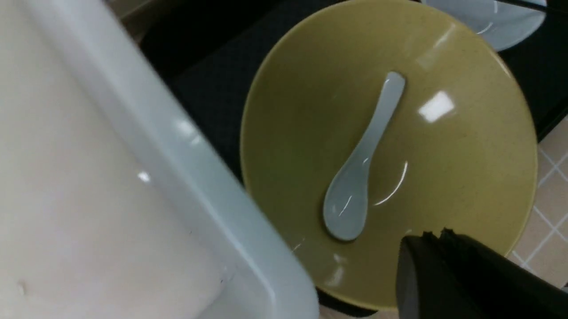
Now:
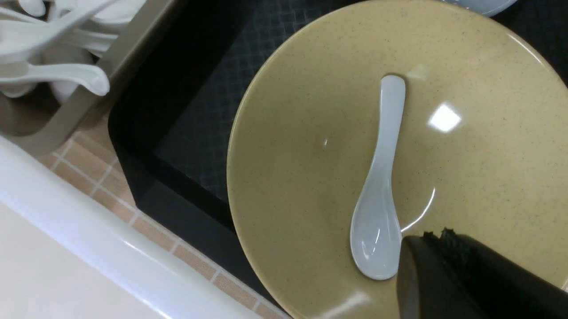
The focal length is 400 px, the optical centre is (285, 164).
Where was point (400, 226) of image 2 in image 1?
[369, 198]
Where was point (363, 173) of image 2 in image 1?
[350, 149]
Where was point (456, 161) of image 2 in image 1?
[430, 159]
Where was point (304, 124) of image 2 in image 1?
[314, 88]
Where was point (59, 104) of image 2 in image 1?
hidden
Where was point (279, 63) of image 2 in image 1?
[312, 25]
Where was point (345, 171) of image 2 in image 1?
[335, 142]
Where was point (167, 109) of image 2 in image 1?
[192, 48]
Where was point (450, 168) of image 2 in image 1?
[424, 164]
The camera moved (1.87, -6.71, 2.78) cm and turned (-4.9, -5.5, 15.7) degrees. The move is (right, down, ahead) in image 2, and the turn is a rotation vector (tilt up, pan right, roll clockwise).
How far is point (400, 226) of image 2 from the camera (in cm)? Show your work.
In image 1: (369, 198)
Lens distortion: small
With the camera's turn undone = (369, 198) rotated by (4.9, 5.5, -15.7) degrees = (411, 135)
Parallax in y = 135 - 226 = -91 px
Pixels from centre = 135 - 164 = -29 px
Depth = (focal length * move down - pixels from centre * move ahead) / parallax = (400 * (-6.71) - (-29) * 2.78) / (-91) = (-2684 - (-80.62)) / (-91) = -2603.38 / (-91) = 28.6 cm
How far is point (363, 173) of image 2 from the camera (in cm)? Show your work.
In image 1: (350, 149)
Lens distortion: small
With the camera's turn undone = (350, 149) rotated by (4.9, 5.5, -15.7) degrees = (379, 91)
Parallax in y = 91 - 173 = -82 px
Pixels from centre = 91 - 164 = -73 px
Depth = (focal length * move down - pixels from centre * move ahead) / parallax = (400 * (-6.71) - (-73) * 2.78) / (-82) = (-2684 - (-202.94)) / (-82) = -2481.06 / (-82) = 30.3 cm
